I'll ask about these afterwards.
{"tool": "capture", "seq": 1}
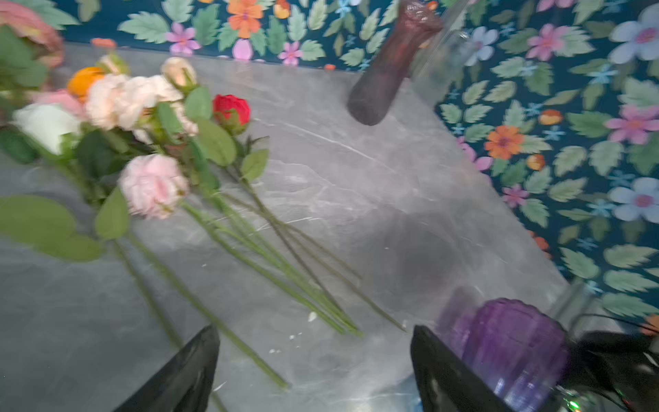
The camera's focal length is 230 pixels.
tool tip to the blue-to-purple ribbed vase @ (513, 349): 354 mm.
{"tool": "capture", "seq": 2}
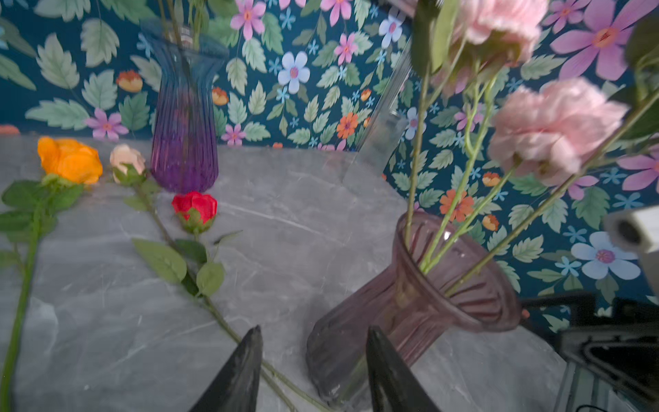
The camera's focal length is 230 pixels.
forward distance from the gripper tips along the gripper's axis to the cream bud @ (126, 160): 299 mm.
